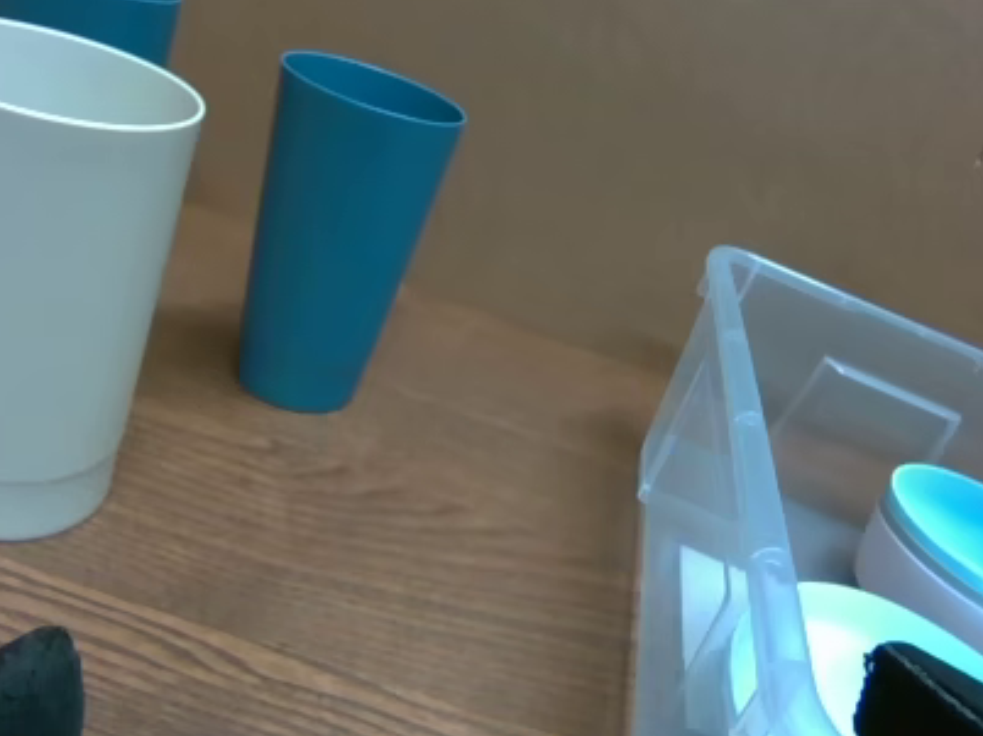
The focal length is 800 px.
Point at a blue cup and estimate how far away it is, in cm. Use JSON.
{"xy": [368, 128], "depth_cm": 33.7}
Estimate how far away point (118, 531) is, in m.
0.311
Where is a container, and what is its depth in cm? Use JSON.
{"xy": [825, 394], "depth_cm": 48.9}
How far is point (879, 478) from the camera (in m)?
0.509
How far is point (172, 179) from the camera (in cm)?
24.4
